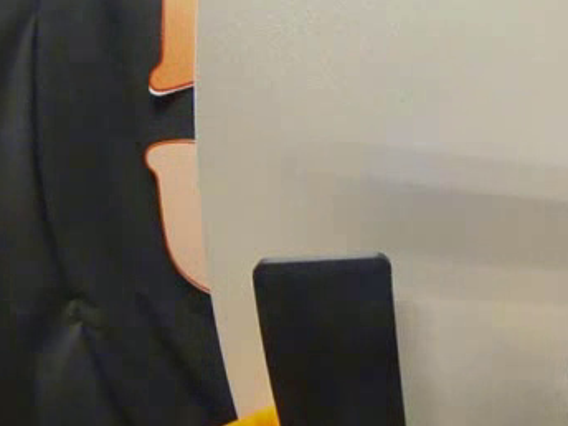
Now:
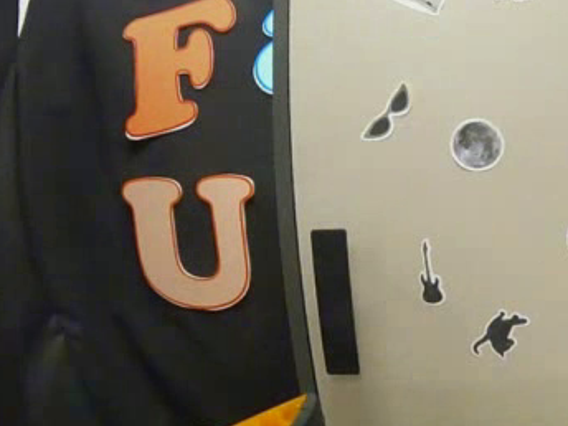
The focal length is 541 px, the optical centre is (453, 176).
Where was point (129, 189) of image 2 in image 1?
[154, 153]
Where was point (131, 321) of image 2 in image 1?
[156, 305]
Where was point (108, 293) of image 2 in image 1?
[130, 272]
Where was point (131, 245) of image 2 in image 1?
[155, 217]
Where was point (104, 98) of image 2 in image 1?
[130, 51]
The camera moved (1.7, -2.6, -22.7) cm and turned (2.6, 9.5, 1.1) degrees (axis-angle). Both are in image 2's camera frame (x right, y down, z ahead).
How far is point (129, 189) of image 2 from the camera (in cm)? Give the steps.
Same point in image 1: (154, 153)
Lens distortion: too large to triangulate
Depth ~ 95.0 cm
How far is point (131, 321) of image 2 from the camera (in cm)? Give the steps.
Same point in image 1: (156, 305)
Lens distortion: too large to triangulate
Depth ~ 95.2 cm
